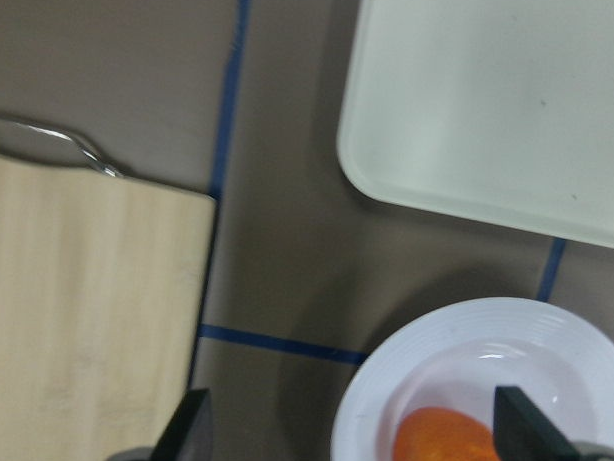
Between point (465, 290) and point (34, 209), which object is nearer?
point (34, 209)

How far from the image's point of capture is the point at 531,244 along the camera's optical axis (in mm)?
328

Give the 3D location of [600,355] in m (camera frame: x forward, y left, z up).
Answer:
(0.311, -0.199, -0.085)

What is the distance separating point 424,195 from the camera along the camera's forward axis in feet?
1.032

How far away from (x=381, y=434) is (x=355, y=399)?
1.57 inches

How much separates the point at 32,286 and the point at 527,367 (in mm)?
344

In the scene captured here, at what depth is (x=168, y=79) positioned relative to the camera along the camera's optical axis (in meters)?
0.297

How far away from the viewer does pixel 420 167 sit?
31.2 cm

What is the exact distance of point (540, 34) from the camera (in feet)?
0.987

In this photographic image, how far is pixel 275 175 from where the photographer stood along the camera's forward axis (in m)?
0.310

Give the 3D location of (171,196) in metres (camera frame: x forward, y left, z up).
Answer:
(0.302, 0.088, 0.022)

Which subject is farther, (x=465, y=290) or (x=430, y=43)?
(x=465, y=290)

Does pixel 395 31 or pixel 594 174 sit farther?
pixel 594 174

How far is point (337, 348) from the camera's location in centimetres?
33.4

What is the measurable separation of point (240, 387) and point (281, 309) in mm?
66

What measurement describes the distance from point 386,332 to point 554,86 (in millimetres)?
203

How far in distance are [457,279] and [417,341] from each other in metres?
0.058

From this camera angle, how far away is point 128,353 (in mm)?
319

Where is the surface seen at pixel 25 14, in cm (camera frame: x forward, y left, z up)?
(28.5, 17.2, 13.2)

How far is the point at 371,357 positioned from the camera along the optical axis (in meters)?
0.299

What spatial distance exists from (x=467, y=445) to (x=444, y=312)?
0.084m
